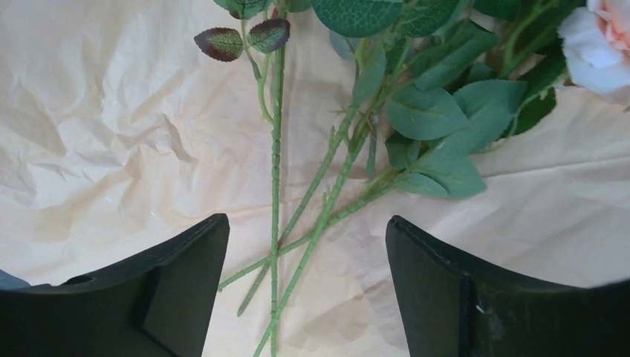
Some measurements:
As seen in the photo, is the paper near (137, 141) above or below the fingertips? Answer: above
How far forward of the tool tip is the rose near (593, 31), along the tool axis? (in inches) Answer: 1.5
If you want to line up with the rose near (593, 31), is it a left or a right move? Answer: right
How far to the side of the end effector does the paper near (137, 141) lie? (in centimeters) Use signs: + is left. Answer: 13.4
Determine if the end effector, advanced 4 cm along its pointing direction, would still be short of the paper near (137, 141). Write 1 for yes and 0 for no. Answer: 1
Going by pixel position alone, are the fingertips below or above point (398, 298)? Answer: above
